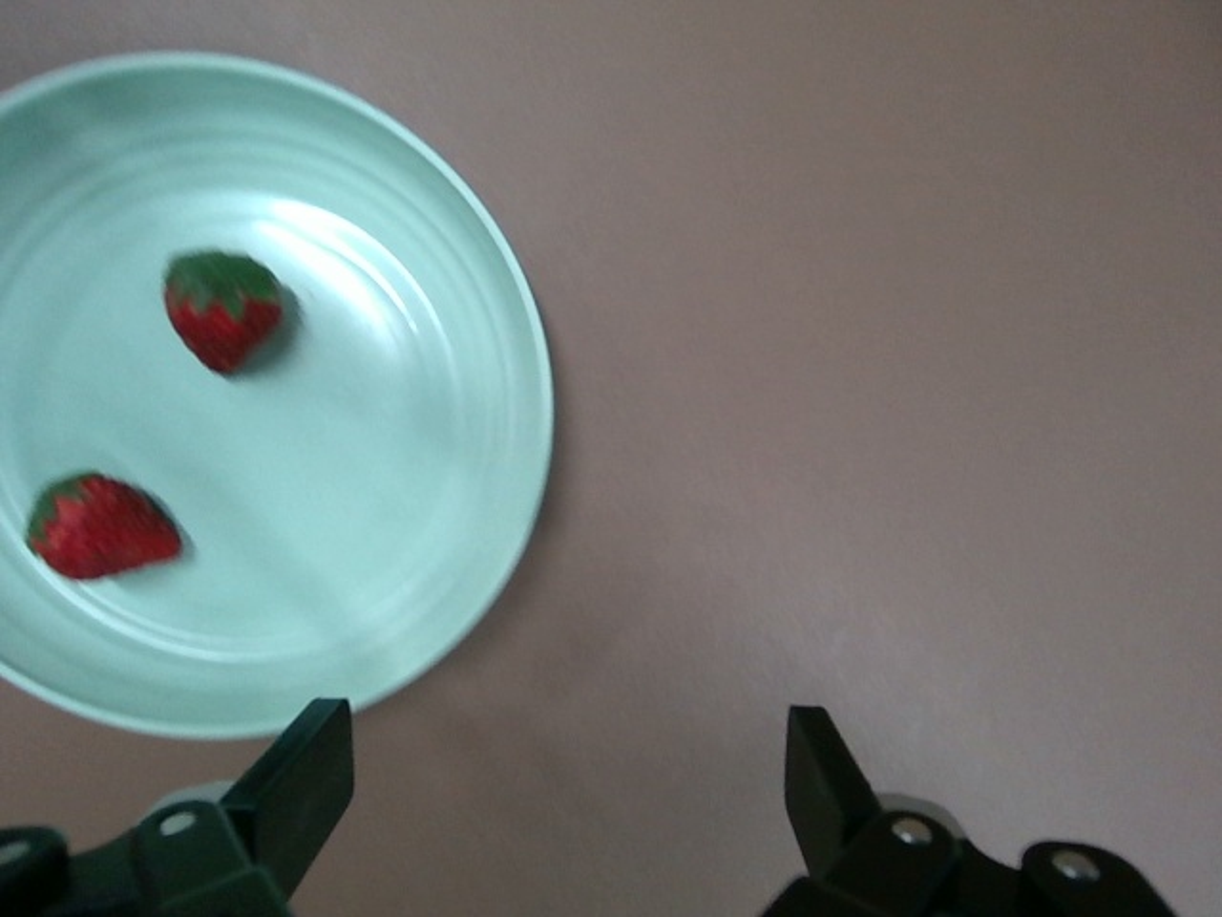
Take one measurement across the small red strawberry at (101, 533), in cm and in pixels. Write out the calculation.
Real span ≈ 3.2 cm
Edge pixels: (86, 471), (112, 573)
Span in pixels = √((112 - 86)² + (573 - 471)²) = 105 px
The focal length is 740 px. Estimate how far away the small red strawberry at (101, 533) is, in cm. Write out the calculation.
Depth = focal length × real span / span in pixels = 740 × 3.2 / 105 = 22.6 cm
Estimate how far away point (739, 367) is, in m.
0.26
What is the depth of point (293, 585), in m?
0.24
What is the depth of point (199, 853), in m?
0.10
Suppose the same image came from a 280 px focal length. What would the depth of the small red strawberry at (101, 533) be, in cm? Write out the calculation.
Depth = focal length × real span / span in pixels = 280 × 3.2 / 105 = 8.5 cm
